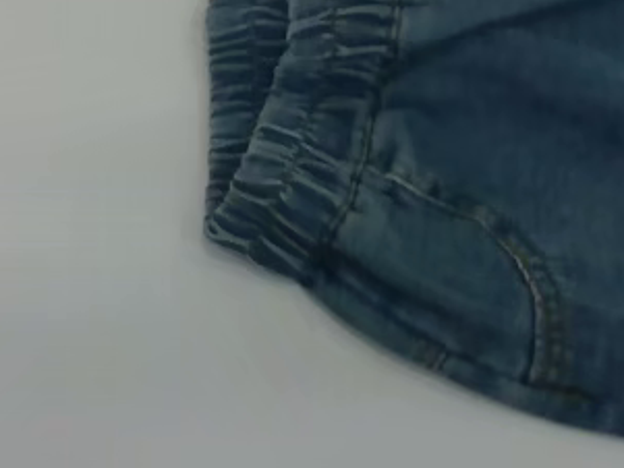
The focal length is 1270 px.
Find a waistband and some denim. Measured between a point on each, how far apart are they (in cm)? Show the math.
Waistband: at (301, 17), depth ≈ 44.1 cm
Denim: at (596, 59), depth ≈ 43.7 cm
Difference in the image plane ≈ 10.2 cm
Depth difference = 44.1 − 43.7 = 0.4 cm
Distance = √(difference in the image plane² + depth difference²) = √(10.2² + 0.4²) = 10.2 cm
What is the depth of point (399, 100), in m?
0.43
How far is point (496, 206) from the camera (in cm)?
42.1
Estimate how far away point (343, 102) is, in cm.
43.0
